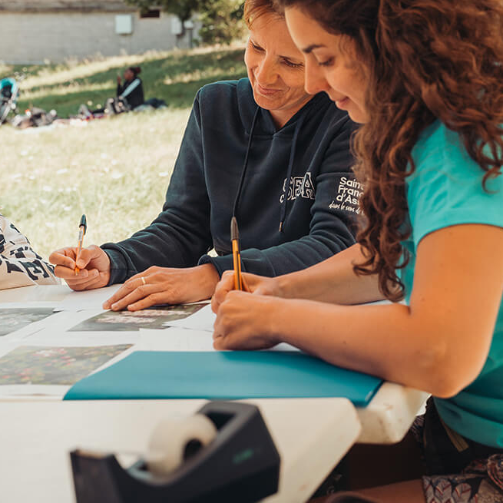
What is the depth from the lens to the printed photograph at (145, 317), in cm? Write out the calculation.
Edge pixels: (70, 329), (205, 305)
True span across the line of sight ~ 26.4 cm
Span in pixels = sqrt((205 - 70)**2 + (329 - 305)**2) = 137 px
Focal length ~ 890 px
Depth = focal length * true span / span in pixels = 890 * 26.4 / 137 = 171.5 cm
